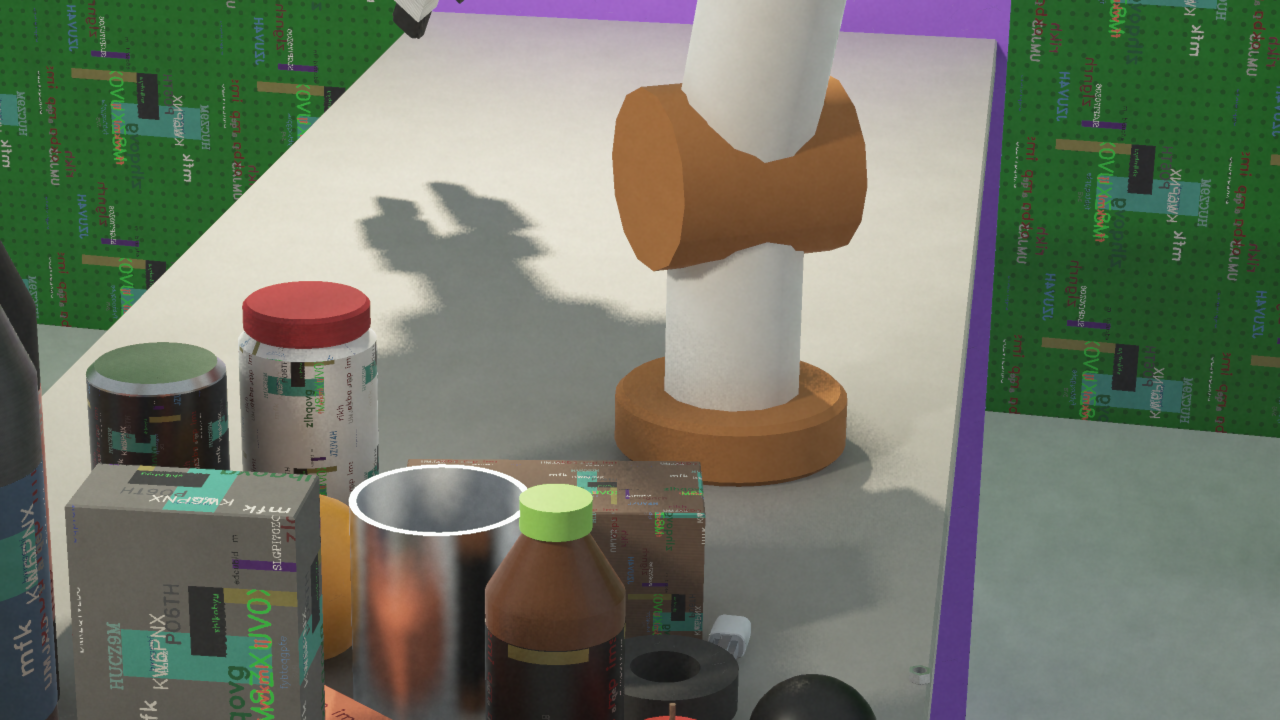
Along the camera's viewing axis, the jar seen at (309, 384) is 1.31 metres out.
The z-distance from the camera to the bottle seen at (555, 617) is 1.11 metres.
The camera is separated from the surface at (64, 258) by 4.01 metres.
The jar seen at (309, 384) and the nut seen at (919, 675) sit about 0.32 metres from each other.
